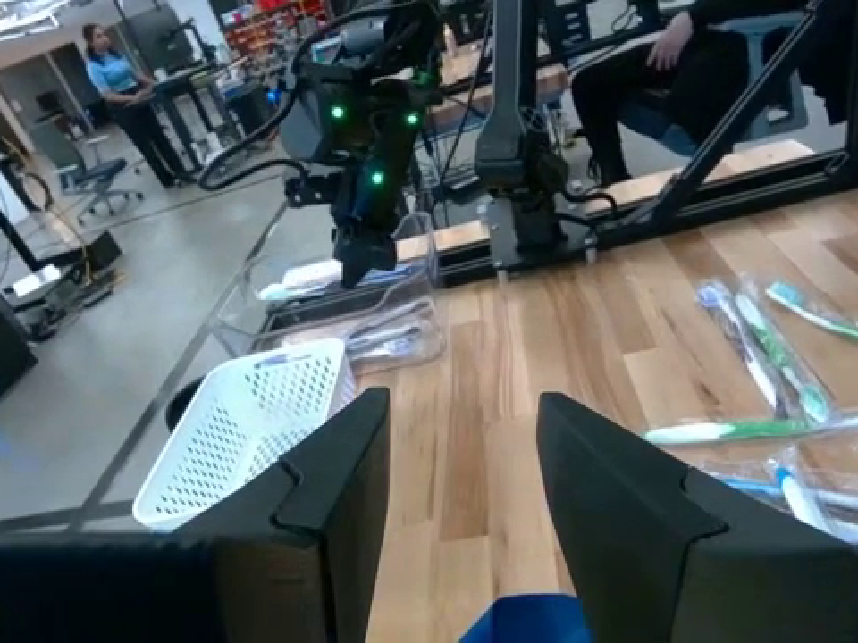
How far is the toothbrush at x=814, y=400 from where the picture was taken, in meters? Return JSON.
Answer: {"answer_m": 0.414}
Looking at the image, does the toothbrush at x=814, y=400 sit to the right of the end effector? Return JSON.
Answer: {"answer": true}
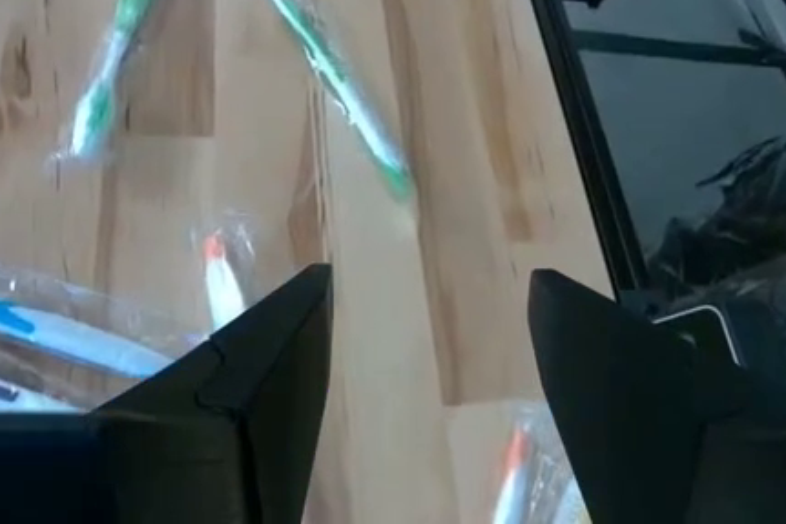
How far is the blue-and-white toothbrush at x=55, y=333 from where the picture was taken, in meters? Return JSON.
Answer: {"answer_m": 0.205}
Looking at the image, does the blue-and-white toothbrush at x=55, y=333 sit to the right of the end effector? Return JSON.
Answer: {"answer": false}
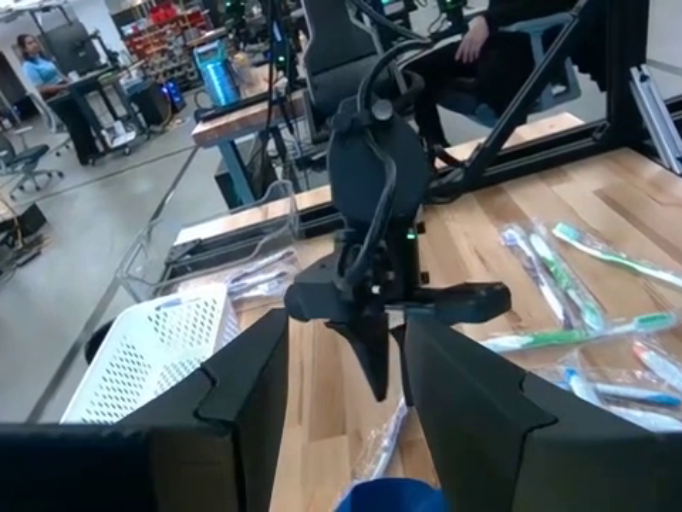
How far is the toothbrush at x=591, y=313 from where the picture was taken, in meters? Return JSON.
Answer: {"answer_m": 0.431}
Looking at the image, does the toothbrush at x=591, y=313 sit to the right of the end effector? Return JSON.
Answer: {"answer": true}
